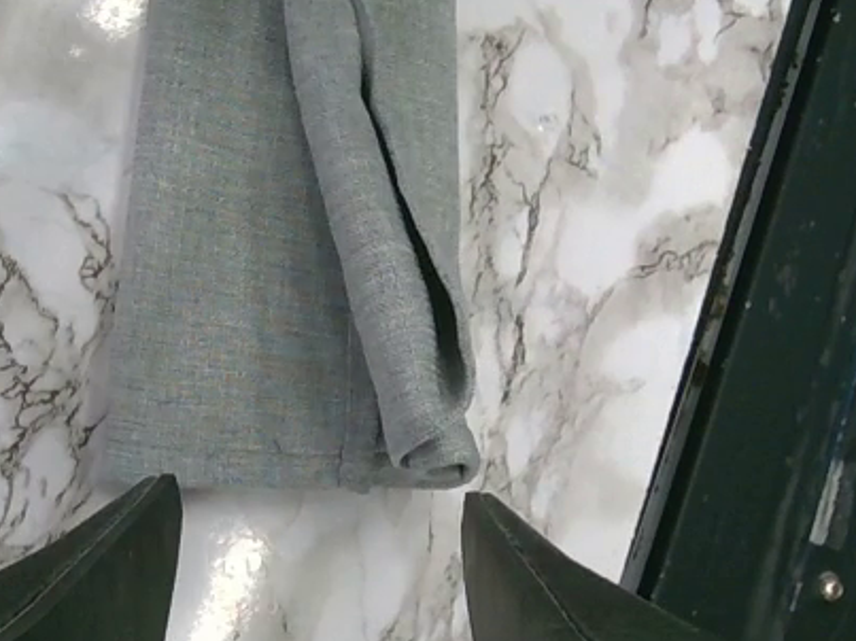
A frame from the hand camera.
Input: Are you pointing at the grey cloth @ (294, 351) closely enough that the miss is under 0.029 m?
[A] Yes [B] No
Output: B
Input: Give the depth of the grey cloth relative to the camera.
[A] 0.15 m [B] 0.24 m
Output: B
